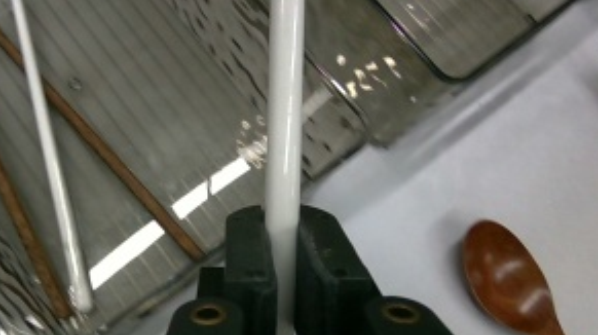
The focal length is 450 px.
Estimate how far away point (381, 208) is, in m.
0.25
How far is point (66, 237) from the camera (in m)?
0.22
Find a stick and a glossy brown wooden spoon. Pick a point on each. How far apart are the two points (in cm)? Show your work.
Stick: pixel (9, 196), depth ~ 22.5 cm
Glossy brown wooden spoon: pixel (510, 290), depth ~ 23.1 cm
Gap across the image ~ 26.2 cm
Depth gap = 23.1 - 22.5 = 0.6 cm
Straight-line distance = sqrt(gap across the image**2 + depth gap**2) = sqrt(26.2**2 + 0.6**2) = 26.2 cm
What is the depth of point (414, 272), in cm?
24.4
